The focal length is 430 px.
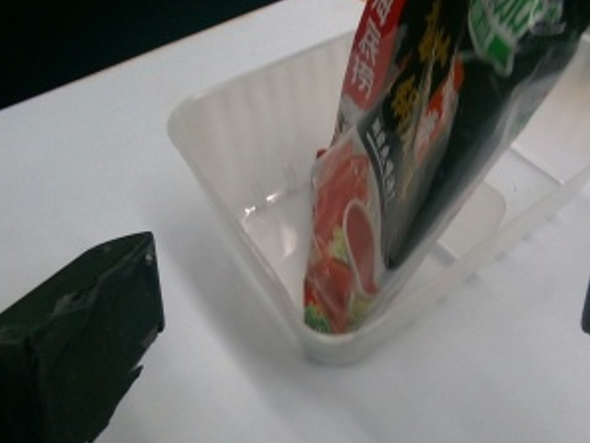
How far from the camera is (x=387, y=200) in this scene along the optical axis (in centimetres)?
15.8

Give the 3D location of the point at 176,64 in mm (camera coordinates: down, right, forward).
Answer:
(-155, -116, 439)

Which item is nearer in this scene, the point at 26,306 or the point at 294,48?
the point at 26,306

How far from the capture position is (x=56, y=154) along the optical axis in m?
0.366

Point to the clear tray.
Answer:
(214, 132)

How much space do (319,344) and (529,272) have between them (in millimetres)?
148

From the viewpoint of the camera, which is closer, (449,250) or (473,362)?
(473,362)

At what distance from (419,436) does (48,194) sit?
300 millimetres

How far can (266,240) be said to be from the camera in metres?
0.286

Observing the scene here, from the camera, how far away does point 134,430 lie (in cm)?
22.2

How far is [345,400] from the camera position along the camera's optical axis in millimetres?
219

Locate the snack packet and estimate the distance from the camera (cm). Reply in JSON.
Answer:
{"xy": [411, 150], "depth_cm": 13.6}

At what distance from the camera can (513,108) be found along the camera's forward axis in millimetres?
95

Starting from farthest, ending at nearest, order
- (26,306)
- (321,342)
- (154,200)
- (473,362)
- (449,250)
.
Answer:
(154,200) → (449,250) → (473,362) → (321,342) → (26,306)

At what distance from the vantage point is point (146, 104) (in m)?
0.399

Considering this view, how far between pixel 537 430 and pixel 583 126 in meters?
0.194

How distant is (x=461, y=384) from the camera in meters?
0.217

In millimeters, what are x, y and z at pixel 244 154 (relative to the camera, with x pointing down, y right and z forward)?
(-41, -31, 273)
